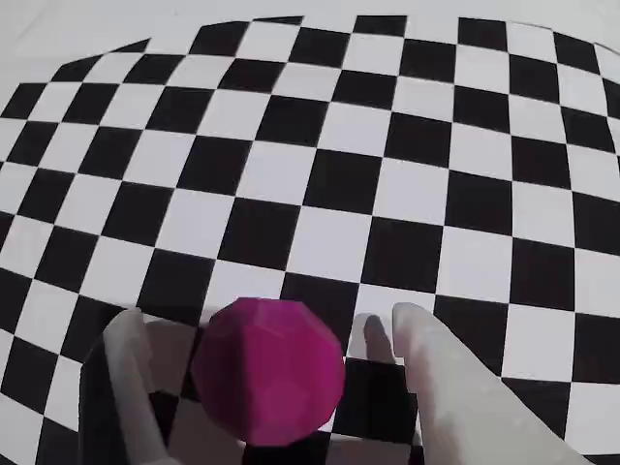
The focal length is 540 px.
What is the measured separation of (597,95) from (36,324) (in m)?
0.21

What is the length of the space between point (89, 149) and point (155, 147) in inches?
1.06

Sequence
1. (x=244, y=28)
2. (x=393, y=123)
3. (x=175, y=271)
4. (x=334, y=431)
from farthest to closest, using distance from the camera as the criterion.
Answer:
(x=244, y=28)
(x=393, y=123)
(x=175, y=271)
(x=334, y=431)

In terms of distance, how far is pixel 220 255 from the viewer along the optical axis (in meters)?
0.14

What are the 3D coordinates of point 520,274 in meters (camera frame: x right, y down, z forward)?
(0.047, 0.013, 0.139)

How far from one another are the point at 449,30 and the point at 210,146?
10.0cm

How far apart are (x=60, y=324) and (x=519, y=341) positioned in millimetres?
130

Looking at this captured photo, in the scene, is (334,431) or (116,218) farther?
(116,218)

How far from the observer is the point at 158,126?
166 millimetres

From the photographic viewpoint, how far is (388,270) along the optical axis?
0.14 m

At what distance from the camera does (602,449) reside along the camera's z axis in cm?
11.4

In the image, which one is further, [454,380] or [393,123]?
[393,123]

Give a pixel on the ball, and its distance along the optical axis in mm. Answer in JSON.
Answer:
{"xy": [268, 369], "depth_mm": 98}

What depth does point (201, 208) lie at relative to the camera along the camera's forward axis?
15.1 centimetres

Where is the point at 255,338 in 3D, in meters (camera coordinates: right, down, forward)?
(-0.018, 0.022, 0.101)

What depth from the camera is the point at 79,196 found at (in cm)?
15.4

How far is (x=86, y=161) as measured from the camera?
0.527ft

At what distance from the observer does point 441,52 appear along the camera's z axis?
18.3cm
